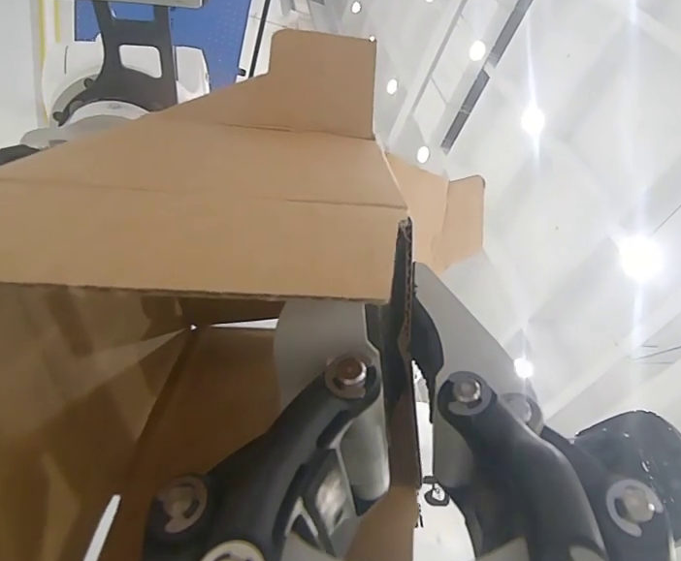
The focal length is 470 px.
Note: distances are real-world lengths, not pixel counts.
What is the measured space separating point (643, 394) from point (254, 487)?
5274mm

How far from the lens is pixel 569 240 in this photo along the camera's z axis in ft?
15.773

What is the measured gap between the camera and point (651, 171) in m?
4.058

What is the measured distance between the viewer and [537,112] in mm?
4993

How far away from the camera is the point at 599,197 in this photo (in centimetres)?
446.8

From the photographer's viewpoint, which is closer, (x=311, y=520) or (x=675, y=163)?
(x=311, y=520)

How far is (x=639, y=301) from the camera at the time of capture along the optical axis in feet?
13.996

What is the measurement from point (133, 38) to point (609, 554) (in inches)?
11.18

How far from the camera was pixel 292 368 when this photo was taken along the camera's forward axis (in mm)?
103

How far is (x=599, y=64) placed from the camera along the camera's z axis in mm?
4363

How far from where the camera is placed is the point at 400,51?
21.238 feet

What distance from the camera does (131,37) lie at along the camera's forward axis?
0.244m

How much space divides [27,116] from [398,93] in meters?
4.958

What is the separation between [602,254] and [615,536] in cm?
523.5

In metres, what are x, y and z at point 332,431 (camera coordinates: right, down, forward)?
(-0.001, 0.028, 0.087)

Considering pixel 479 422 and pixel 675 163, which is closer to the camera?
pixel 479 422

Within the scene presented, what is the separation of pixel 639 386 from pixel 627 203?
1.848 m

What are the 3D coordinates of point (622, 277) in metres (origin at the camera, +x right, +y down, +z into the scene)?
(2.874, -0.025, 4.391)

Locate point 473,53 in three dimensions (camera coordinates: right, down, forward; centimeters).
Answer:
(165.0, -284.7, 554.9)

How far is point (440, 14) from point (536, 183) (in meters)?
2.656
